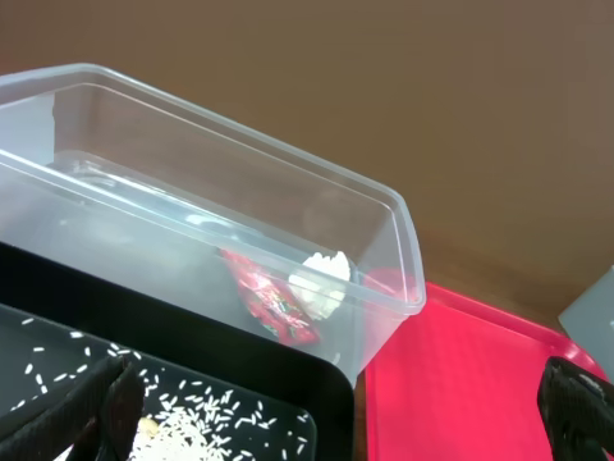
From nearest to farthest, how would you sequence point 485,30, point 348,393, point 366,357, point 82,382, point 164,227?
point 82,382
point 164,227
point 348,393
point 366,357
point 485,30

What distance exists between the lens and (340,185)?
40.4 cm

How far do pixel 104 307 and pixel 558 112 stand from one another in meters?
0.588

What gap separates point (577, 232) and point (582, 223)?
0.055 ft

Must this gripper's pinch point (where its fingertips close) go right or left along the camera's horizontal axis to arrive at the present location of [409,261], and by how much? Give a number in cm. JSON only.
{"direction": "right", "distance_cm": 6.8}

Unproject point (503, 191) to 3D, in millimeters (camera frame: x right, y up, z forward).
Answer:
(299, 59, 609)

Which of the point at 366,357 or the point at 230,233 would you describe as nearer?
the point at 366,357

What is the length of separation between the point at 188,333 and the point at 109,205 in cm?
9.3

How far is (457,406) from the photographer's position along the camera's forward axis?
34.0cm

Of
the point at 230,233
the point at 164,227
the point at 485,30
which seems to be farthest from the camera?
the point at 485,30

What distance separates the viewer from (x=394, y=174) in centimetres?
61.0

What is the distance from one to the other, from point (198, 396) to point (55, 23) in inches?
20.54

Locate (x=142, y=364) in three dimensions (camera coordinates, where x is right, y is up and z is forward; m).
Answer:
(-0.105, -0.086, 0.274)

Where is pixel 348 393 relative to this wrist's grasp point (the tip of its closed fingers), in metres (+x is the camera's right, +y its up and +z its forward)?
(0.020, -0.070, 0.167)

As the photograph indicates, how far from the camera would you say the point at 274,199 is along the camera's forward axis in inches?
16.75

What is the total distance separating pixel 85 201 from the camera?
237mm

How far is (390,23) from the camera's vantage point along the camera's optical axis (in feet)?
1.679

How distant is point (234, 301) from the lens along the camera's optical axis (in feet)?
0.894

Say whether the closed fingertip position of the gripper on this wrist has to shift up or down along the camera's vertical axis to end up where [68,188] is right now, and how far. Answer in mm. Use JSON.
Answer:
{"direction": "up", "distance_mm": 56}

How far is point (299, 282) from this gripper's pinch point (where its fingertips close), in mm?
156

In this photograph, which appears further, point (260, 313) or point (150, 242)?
point (260, 313)

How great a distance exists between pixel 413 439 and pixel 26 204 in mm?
297

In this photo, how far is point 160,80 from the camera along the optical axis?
57.2cm

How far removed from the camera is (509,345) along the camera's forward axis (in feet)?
1.457

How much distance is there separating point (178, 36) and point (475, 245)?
526 millimetres

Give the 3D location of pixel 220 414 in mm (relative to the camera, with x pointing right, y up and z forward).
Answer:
(-53, -115, 263)

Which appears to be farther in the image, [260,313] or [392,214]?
[392,214]
